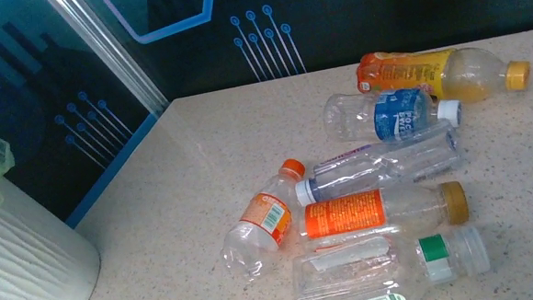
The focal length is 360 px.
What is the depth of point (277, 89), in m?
0.679
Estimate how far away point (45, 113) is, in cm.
71.1
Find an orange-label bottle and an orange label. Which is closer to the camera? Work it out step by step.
Orange-label bottle: at (380, 70), depth ≈ 47.4 cm
Orange label: at (356, 211), depth ≈ 33.8 cm
Compare the depths: 33.8 < 47.4
Answer: orange label
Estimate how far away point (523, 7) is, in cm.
47.6
